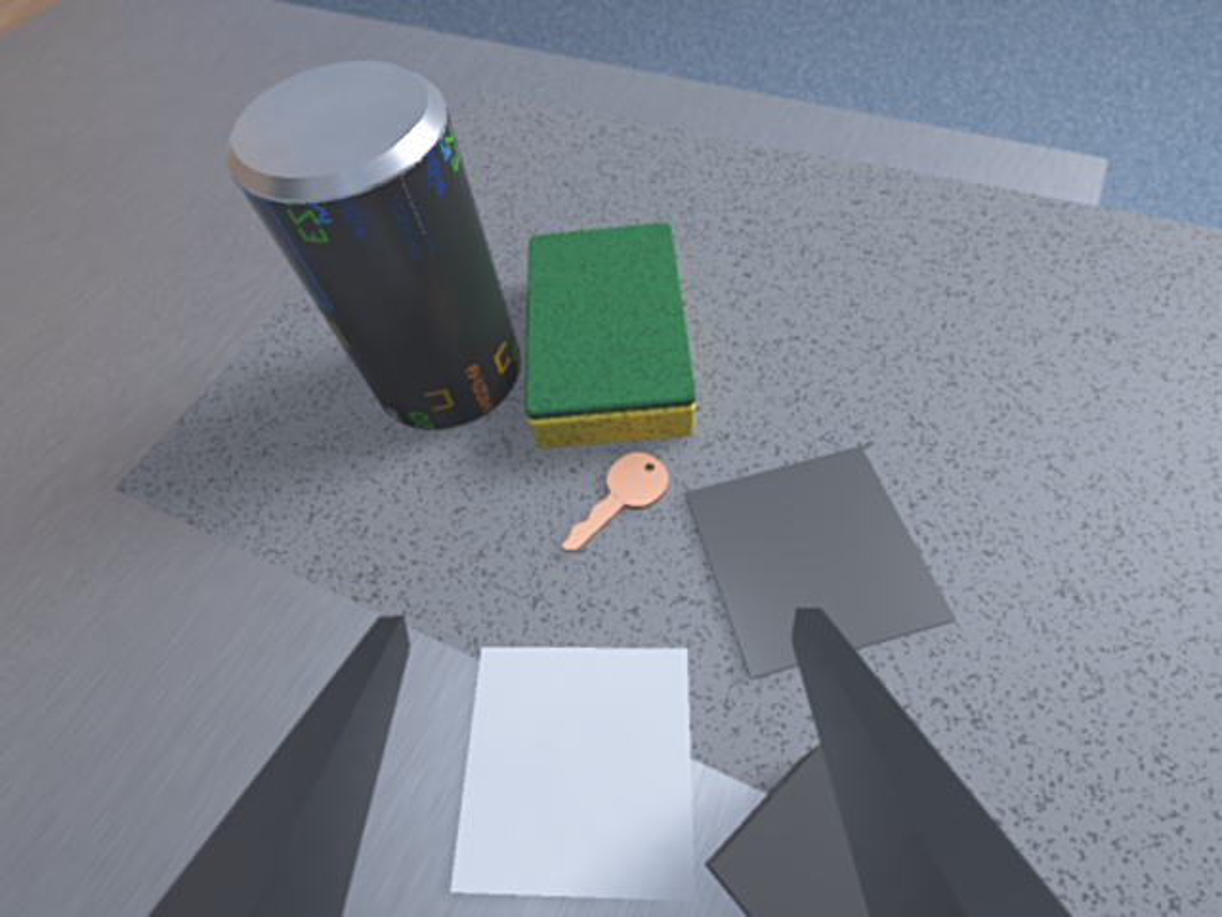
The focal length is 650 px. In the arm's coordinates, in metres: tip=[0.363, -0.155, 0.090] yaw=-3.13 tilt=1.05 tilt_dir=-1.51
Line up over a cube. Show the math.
Cube: at (793, 851)
Going straight down, the gripper lands at: (634, 732)
Gap right in the picture ≈ 0.039 m
Gap up in the picture ≈ -0.033 m
Picture right, in the arm's axes = (cos(yaw), sin(yaw)) = (cos(-3.13), sin(-3.13)) = (-1.000, -0.012)
Picture up, in the arm's axes = (-sin(yaw), cos(yaw)) = (0.012, -1.000)
Move = gap right * picture right + gap up * picture up = 0.039 * (-1.000, -0.012) + (-0.033) * (0.012, -1.000) = (-0.039, 0.033) m
Target = tip + move = (0.363, -0.155) + (-0.039, 0.033) = (0.324, -0.122) m
Length of the move = sqrt((-0.039)^2 + 0.033^2) = 0.051 m
Lined up already (within 0.02 m)? 0.051 >= 0.02, so no
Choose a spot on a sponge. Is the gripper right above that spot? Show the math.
Sponge: at (606, 339)
Going straight down, the gripper lands at: (634, 732)
Gap right in the picture ≈ -0.004 m
Gap up in the picture ≈ 0.144 m
Picture right, in the arm's axes = (cos(yaw), sin(yaw)) = (cos(-3.13), sin(-3.13)) = (-1.000, -0.012)
Picture up, in the arm's axes = (-sin(yaw), cos(yaw)) = (0.012, -1.000)
Move = gap right * picture right + gap up * picture up = -0.004 * (-1.000, -0.012) + 0.144 * (0.012, -1.000) = (0.006, -0.144) m
Target = tip + move = (0.363, -0.155) + (0.006, -0.144) = (0.369, -0.299) m
Length of the move = sqrt(0.006^2 + (-0.144)^2) = 0.144 m
Lined up (within 0.02 m)? 0.144 >= 0.02, so no
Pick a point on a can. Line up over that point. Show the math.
Can: at (382, 235)
Going straight down, the gripper lands at: (634, 732)
Gap right in the picture ≈ -0.065 m
Gap up in the picture ≈ 0.124 m
Picture right, in the arm's axes = (cos(yaw), sin(yaw)) = (cos(-3.13), sin(-3.13)) = (-1.000, -0.012)
Picture up, in the arm's axes = (-sin(yaw), cos(yaw)) = (0.012, -1.000)
Move = gap right * picture right + gap up * picture up = -0.065 * (-1.000, -0.012) + 0.124 * (0.012, -1.000) = (0.066, -0.123) m
Target = tip + move = (0.363, -0.155) + (0.066, -0.123) = (0.429, -0.278) m
Length of the move = sqrt(0.066^2 + (-0.123)^2) = 0.140 m
Lined up already (within 0.02 m)? 0.140 >= 0.02, so no
